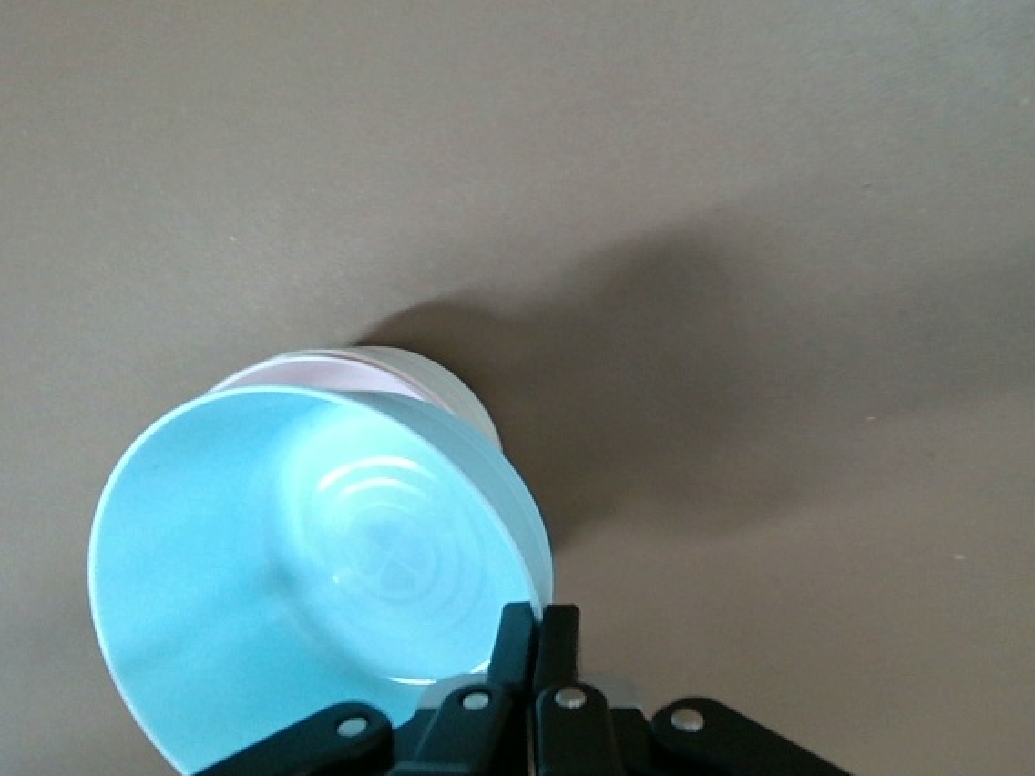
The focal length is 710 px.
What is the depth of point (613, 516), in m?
0.288
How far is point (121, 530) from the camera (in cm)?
17.2
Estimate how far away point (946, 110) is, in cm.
22.0
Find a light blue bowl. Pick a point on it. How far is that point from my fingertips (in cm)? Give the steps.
Where the fingertips would meet: pixel (541, 642), depth ≈ 16.4 cm
Light blue bowl: pixel (305, 551), depth ≈ 21.0 cm
Forward = object depth - fingertip depth = 21.0 - 16.4 = 4.6 cm
Right of the fingertips ≈ -7.4 cm
Down from the fingertips ≈ -1.0 cm
Total distance = √(forward² + right² + down²) = √(4.6² + (-7.4)² + (-1.0)²) = 8.8 cm
